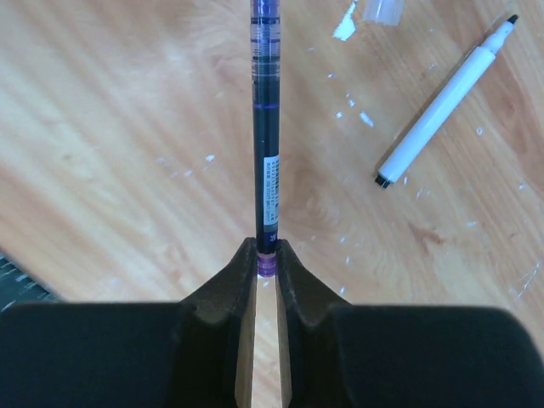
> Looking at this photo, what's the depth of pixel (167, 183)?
About 17.4 cm.
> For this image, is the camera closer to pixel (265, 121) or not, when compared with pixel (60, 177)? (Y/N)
Y.
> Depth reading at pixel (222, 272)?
About 10.2 cm.
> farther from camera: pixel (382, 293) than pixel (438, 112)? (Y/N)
Y.
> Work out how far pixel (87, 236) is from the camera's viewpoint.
About 19.0 cm.
